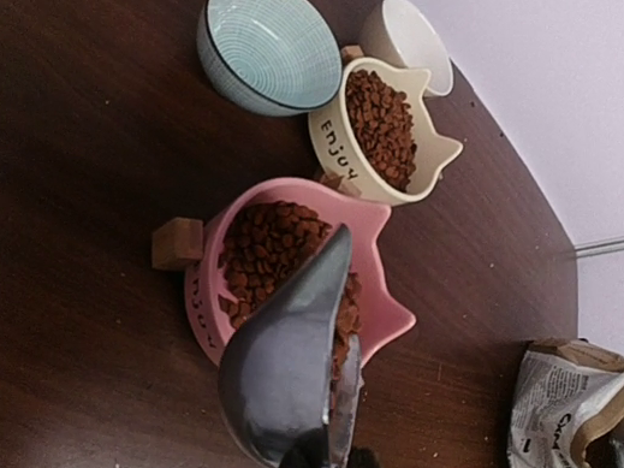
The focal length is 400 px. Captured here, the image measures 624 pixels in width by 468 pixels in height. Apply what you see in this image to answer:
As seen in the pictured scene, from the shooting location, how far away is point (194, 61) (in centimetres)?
26.8

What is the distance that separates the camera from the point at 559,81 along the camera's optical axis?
0.563 meters

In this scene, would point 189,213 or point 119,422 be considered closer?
point 119,422

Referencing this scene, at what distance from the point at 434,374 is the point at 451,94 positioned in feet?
1.269

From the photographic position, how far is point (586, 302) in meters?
0.874

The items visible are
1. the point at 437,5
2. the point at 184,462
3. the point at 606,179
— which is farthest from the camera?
the point at 606,179

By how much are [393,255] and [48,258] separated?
285 mm

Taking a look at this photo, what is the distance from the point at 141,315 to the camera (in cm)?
21.2

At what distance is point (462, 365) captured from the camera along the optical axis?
1.372ft

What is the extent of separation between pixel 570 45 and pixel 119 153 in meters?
0.639

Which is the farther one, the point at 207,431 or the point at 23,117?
the point at 207,431

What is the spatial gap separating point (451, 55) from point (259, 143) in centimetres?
46.0

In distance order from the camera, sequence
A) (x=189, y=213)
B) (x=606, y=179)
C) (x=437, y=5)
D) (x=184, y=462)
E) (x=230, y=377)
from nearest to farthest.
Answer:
(x=230, y=377) → (x=184, y=462) → (x=189, y=213) → (x=437, y=5) → (x=606, y=179)

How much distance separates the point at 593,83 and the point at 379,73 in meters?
0.473

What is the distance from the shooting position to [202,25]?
0.214m

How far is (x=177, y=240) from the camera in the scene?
0.624ft

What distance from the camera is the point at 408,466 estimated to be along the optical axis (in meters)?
0.329

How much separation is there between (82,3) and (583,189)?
0.924 meters

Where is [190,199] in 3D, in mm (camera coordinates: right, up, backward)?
(-77, 22, -248)

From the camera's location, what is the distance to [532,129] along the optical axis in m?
0.669

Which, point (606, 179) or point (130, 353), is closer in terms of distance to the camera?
point (130, 353)

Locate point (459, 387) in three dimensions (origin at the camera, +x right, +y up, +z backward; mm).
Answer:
(164, -170, -407)

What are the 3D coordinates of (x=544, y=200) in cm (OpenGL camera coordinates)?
(48.9, 7.7, -75.8)
